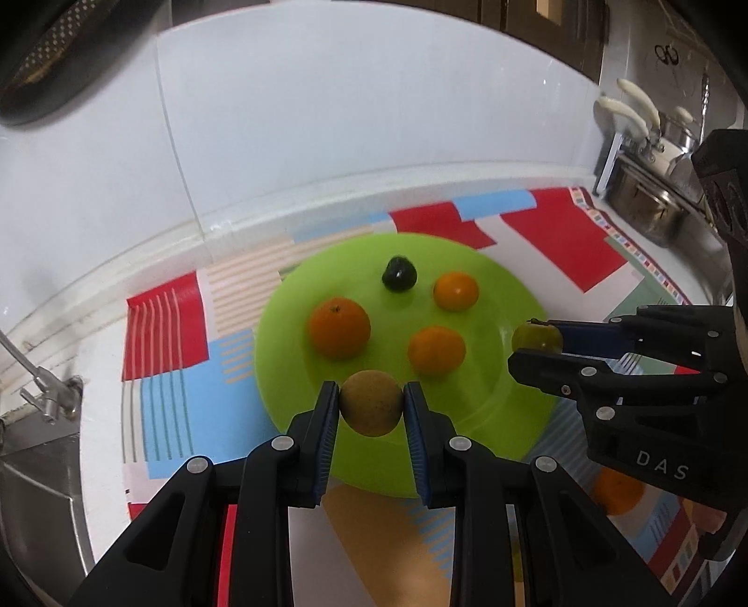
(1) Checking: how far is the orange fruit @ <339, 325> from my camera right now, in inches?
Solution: ~6.9 in
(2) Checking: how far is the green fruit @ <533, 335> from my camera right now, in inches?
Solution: ~5.1 in
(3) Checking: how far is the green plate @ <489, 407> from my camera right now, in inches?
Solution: ~6.6 in
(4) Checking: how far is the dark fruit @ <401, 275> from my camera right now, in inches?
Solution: ~8.7 in
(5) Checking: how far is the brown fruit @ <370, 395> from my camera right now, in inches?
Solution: ~4.3 in
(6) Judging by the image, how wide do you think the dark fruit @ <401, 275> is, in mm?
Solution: ~27 mm
